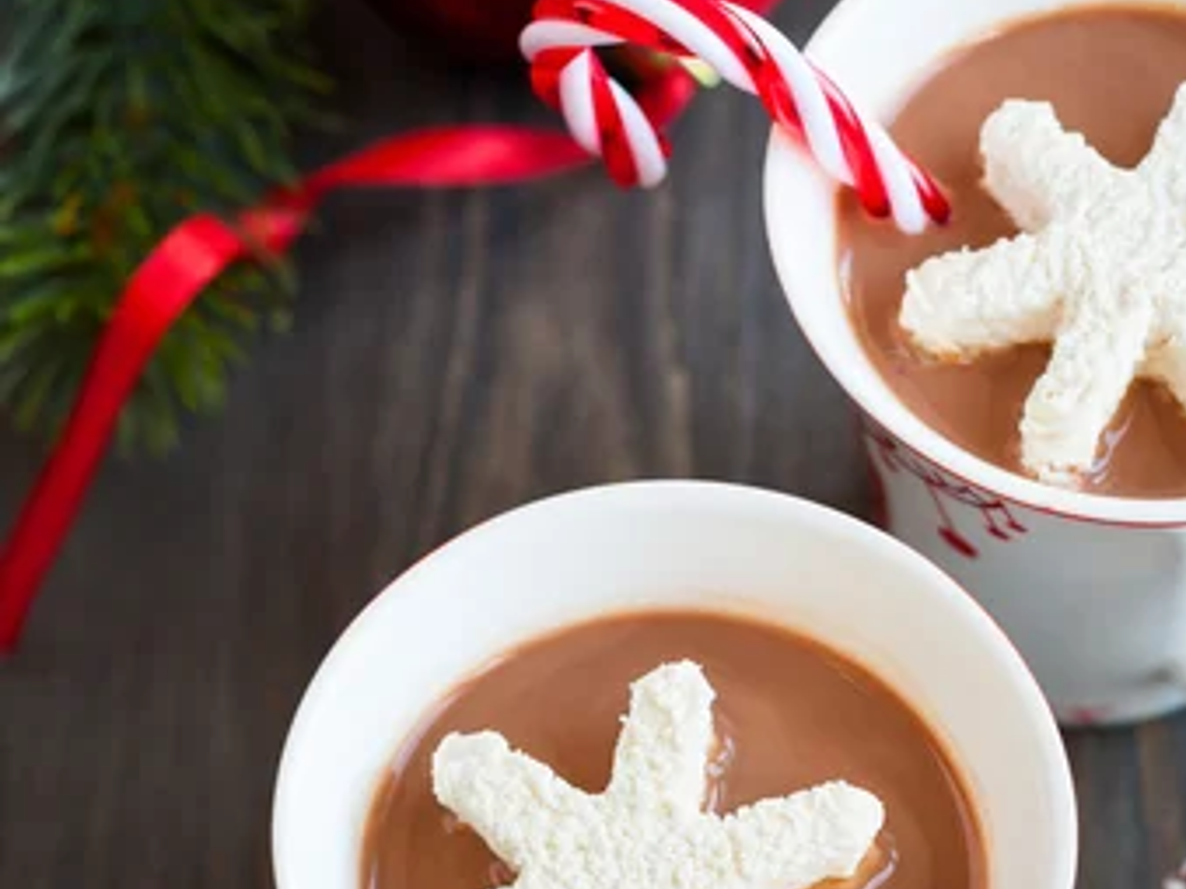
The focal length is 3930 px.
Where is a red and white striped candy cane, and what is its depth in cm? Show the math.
Pixel: (732, 61)
Edges: (533, 19), (946, 197)
Size in pixels = √((946 − 533)² + (197 − 19)²) = 450 px
True size ≈ 5.6 cm
Depth = focal length × true size ÷ size in pixels = 3930 × 5.6 ÷ 450 = 48.9 cm
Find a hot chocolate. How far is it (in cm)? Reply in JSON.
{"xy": [750, 761], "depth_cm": 46.7}
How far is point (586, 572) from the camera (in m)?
0.475
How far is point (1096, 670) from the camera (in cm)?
51.3
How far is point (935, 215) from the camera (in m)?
0.503
